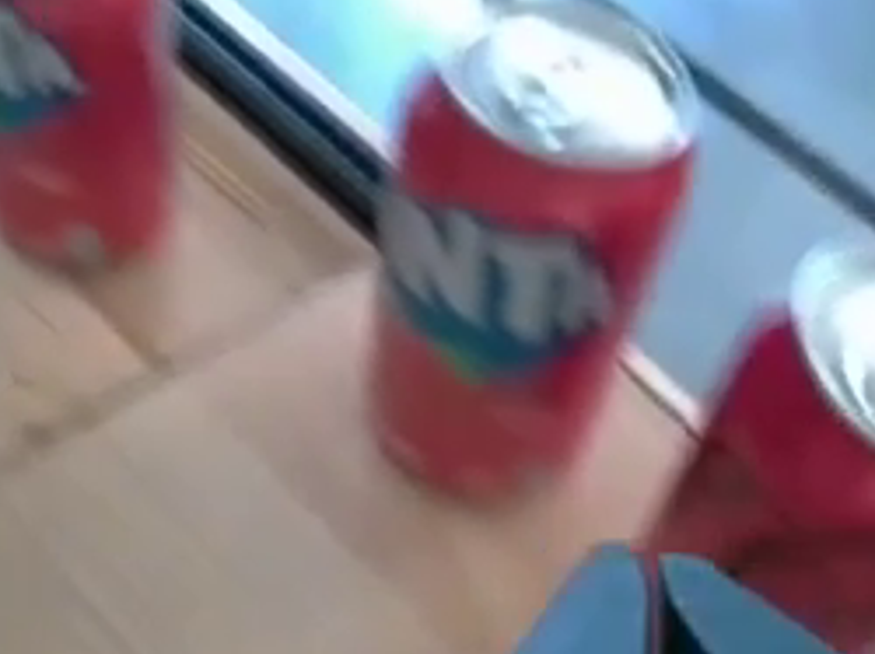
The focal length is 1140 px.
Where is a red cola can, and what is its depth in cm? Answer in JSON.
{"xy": [540, 176], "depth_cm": 22.2}
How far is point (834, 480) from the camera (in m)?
0.20
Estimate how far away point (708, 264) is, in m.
1.76
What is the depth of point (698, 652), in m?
0.08
